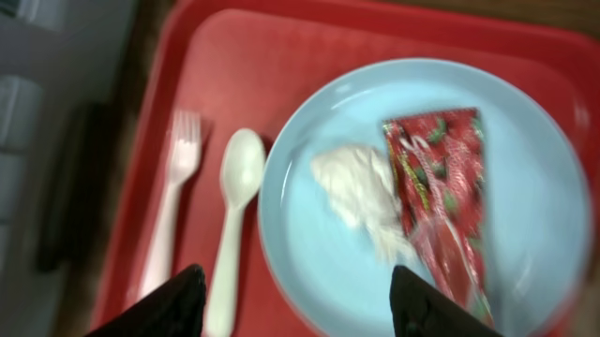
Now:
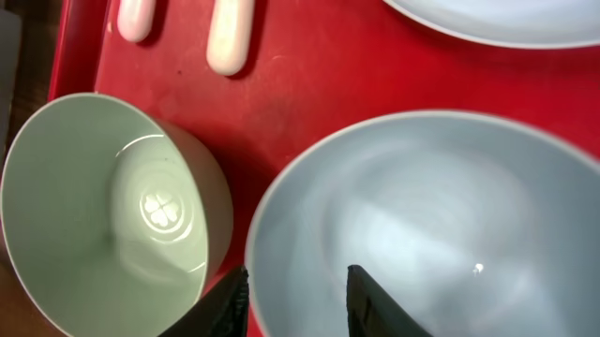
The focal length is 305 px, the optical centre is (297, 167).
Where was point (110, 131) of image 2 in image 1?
out of view
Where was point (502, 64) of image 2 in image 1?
out of view
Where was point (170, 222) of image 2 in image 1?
out of view
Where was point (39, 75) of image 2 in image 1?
[77, 308]
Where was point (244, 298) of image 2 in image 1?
on the gripper
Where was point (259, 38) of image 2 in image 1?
[241, 310]
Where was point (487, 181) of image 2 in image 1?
out of view
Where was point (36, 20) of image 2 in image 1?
[77, 269]
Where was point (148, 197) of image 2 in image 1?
out of view
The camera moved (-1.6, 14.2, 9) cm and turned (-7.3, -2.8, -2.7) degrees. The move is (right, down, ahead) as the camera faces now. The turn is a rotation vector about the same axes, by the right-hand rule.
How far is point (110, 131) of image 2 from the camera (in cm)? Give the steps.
In image 1: out of view, so can't triangulate
Estimated depth ≈ 16.2 cm
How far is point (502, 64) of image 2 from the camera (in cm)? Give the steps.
In image 1: out of view, so can't triangulate
Estimated depth ≈ 12.7 cm
